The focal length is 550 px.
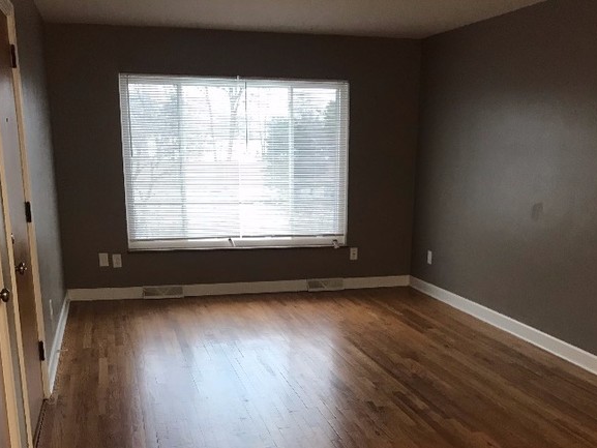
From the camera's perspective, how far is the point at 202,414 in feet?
9.29

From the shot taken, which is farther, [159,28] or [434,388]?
[159,28]

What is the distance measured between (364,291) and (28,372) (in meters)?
3.38

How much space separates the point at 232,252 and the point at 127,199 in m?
1.06

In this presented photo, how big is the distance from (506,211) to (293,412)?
2.31 meters

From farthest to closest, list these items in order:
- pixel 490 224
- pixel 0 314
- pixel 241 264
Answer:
pixel 241 264 > pixel 490 224 > pixel 0 314

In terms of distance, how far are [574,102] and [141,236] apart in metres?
3.61

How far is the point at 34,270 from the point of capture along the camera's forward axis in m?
2.90

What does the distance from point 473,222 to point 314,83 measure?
1906mm

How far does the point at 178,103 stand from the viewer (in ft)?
15.7

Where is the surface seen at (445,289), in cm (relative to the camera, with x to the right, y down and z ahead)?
(133, 59, 493)

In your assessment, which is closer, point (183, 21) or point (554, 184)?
point (554, 184)

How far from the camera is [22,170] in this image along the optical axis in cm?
285

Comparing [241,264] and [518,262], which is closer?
[518,262]

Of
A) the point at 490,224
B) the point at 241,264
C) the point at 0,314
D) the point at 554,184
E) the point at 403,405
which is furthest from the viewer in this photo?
the point at 241,264

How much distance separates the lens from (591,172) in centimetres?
335

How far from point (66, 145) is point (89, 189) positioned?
1.36ft

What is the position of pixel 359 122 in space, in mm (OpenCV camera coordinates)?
(578, -960, 5161)

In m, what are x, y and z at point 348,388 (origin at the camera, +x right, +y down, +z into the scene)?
(0.29, 0.95, 3.14)

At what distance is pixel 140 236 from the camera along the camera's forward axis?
4929 millimetres

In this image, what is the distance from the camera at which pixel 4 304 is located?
2.04 metres

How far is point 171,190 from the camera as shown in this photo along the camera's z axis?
4.90m

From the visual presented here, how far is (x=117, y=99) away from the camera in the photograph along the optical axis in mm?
4675
